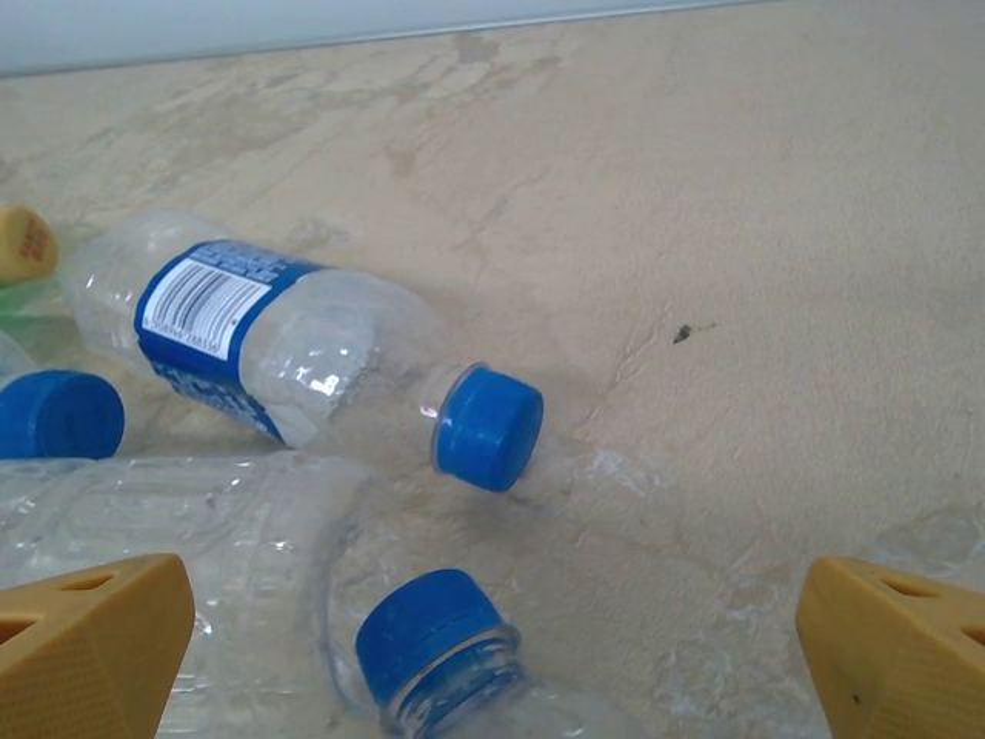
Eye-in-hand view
(1) How many inches is the blue-labelled bottle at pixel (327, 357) from the camera along each axis? The axes are x right, y down, z forward; give signed x, y, z.
Solution: (-1.6, -0.1, 6.1)
